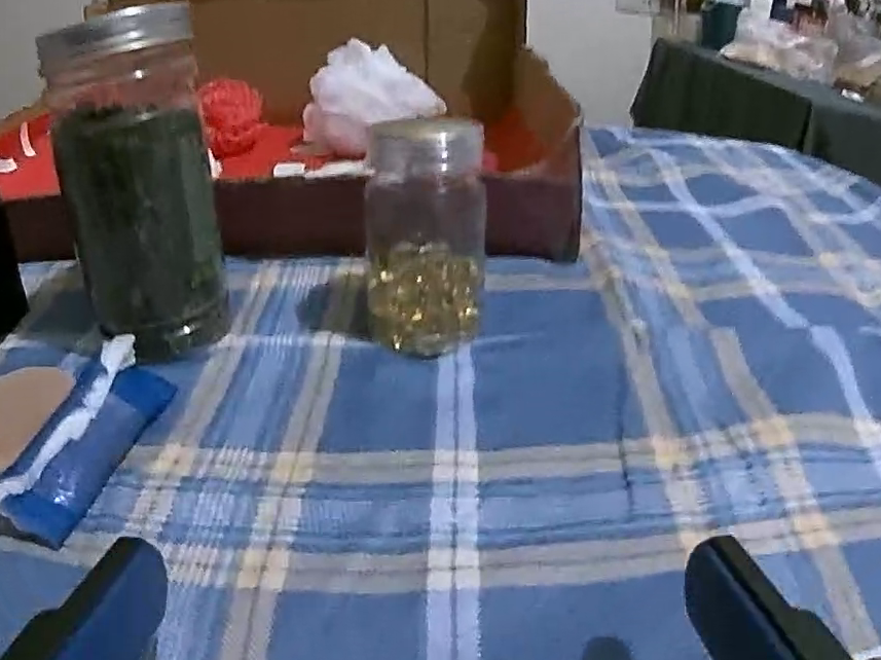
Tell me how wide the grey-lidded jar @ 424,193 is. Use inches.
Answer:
1.6 inches
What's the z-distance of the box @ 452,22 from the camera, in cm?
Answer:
44.8 centimeters
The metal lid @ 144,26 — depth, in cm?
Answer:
16.2 centimeters
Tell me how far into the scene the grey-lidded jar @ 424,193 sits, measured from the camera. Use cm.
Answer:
19.8 centimeters
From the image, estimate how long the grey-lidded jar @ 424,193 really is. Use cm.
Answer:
8.2 centimeters
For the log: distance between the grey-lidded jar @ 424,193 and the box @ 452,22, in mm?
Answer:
331 millimeters
